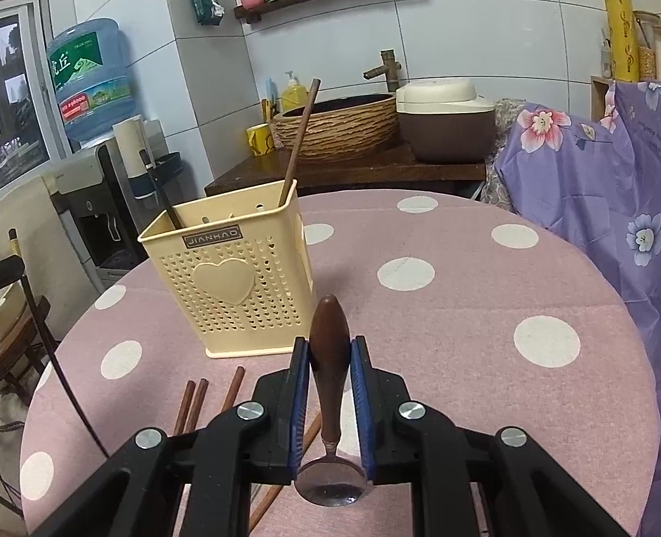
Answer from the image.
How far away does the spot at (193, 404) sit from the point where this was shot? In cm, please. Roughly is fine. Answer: Approx. 29 centimeters.
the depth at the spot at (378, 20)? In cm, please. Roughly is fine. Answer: Approx. 91 centimeters.
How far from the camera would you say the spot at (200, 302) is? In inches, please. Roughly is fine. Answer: Approx. 12 inches.
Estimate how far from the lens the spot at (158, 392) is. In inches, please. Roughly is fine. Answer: Approx. 12 inches.
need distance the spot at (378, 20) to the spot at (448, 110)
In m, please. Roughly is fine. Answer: Approx. 0.60 meters.
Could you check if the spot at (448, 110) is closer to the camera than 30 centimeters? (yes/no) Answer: No.
